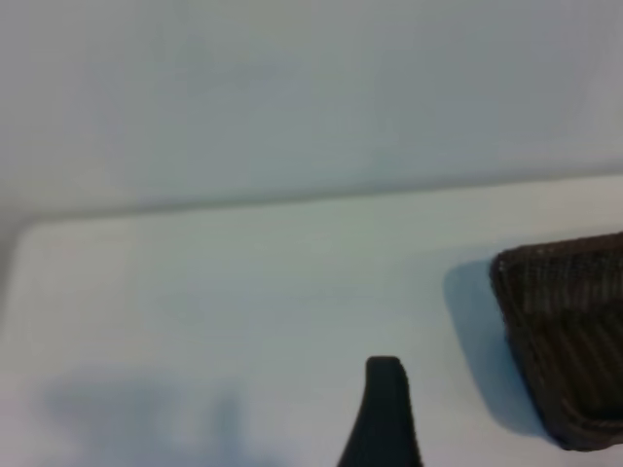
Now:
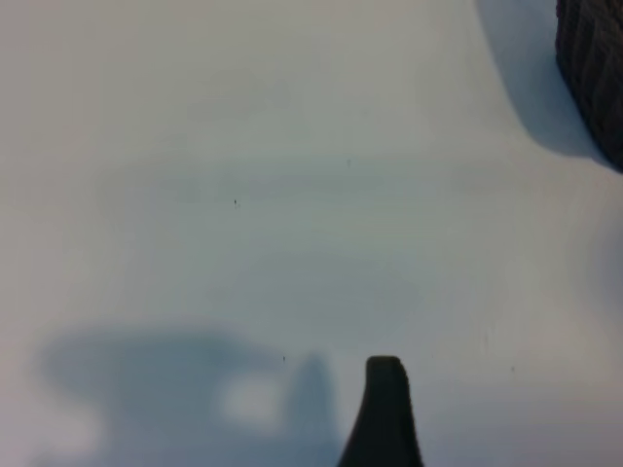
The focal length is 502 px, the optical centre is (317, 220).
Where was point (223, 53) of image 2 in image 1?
[246, 336]
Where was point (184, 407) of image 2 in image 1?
out of view
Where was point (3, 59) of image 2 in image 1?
[93, 354]
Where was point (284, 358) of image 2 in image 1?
out of view
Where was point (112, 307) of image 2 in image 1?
out of view
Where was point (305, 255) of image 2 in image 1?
out of view
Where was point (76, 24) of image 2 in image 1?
[142, 318]
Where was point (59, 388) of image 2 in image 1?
out of view
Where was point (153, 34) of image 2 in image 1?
[196, 323]
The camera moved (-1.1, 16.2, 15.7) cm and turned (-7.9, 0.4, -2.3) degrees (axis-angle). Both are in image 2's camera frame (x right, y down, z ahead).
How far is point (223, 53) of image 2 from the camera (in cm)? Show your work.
Match in image 1: (246, 336)
Lens distortion: small
With the camera's turn undone = (246, 336) rotated by (7.9, -0.4, 2.3) degrees = (241, 262)
Disparity in y = 262 - 53 = 209 px
Pixels from centre = 262 - 220 = 42 px
Depth = (focal length · move down - pixels from centre · move ahead) / disparity = (502 · 16.2 - 42 · 15.7) / 209 = (8132.4 - 659.4) / 209 = 7473 / 209 = 35.8 cm
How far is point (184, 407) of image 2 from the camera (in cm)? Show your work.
Match in image 1: out of view, so can't triangulate
Depth ≈ 24.5 cm
